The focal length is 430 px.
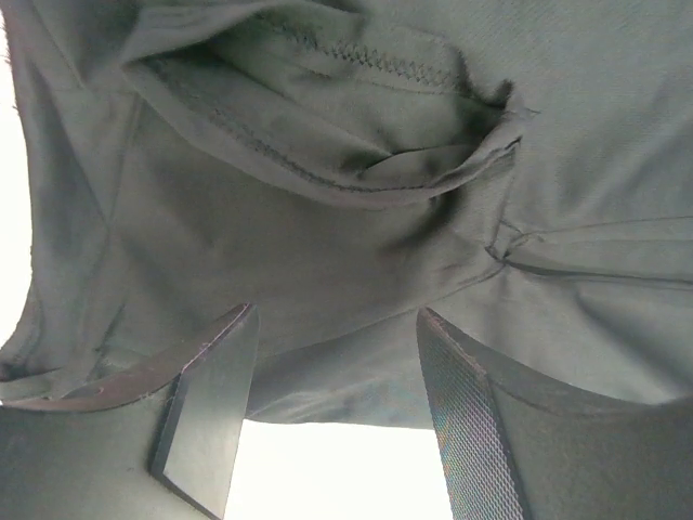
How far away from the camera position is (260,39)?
14.8cm

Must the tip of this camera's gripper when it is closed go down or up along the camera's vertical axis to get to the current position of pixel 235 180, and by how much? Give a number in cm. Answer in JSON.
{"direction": "up", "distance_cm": 5.1}

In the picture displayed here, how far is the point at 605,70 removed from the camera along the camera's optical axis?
0.513ft

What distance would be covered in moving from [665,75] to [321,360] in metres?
0.183

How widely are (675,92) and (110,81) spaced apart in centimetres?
21.3

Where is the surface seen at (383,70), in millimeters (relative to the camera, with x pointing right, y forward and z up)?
(17, 155, 71)

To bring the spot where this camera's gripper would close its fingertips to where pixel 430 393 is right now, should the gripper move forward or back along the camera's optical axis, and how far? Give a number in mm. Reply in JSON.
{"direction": "back", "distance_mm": 24}

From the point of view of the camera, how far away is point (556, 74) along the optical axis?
6.14 inches

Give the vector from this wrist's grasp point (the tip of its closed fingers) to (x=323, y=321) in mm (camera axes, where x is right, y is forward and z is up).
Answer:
(-5, 48, -8)

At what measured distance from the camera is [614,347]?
0.208 m

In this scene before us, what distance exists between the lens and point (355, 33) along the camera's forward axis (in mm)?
150

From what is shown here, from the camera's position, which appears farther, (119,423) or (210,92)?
(210,92)

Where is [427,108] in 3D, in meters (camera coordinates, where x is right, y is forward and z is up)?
(0.034, 0.161, 0.059)

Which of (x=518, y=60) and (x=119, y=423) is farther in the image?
(x=518, y=60)

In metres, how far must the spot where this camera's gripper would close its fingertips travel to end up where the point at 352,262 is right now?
0.042

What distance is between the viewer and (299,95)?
0.158m

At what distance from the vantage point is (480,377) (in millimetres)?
85

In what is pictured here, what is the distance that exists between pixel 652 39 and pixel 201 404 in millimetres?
193

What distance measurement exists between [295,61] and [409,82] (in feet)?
0.141

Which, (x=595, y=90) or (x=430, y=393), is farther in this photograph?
(x=595, y=90)

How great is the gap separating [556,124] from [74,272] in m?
0.209

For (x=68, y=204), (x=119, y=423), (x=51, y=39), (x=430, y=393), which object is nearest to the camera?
(x=119, y=423)

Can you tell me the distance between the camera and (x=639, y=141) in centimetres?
16.8

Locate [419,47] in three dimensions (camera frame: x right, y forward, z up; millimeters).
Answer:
(30, 152, 78)

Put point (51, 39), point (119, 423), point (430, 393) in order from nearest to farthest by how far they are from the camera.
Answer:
point (119, 423) < point (430, 393) < point (51, 39)

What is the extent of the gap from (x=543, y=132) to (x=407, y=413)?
14.6 cm

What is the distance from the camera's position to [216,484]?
103 mm
